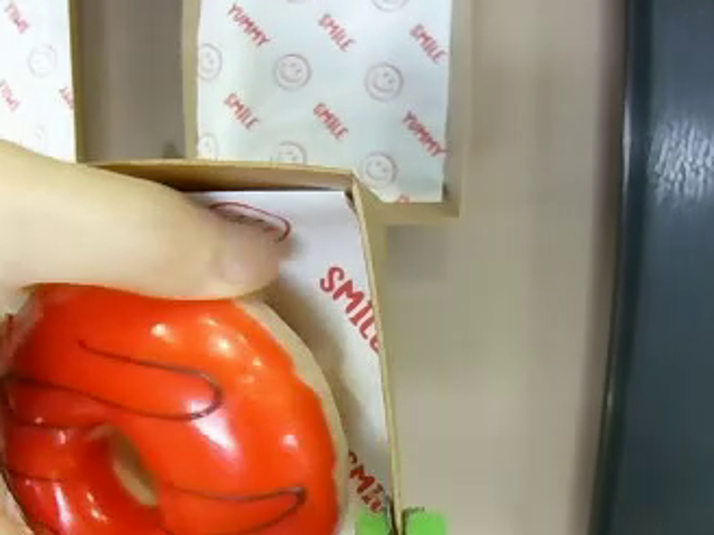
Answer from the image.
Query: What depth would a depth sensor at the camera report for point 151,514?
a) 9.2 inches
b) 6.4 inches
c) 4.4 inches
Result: b)
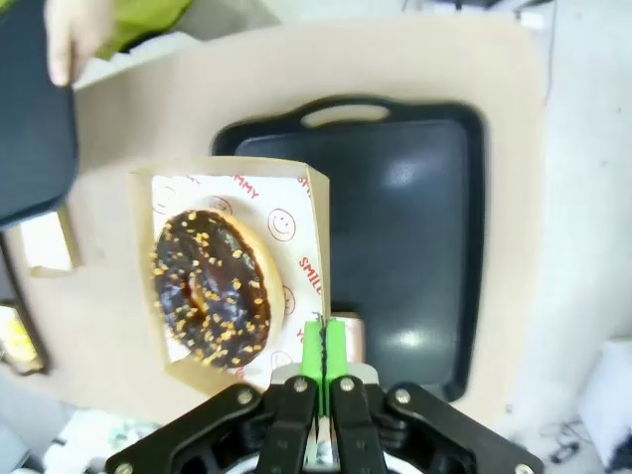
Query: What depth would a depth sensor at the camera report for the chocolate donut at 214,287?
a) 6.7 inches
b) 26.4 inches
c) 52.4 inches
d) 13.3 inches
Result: a)
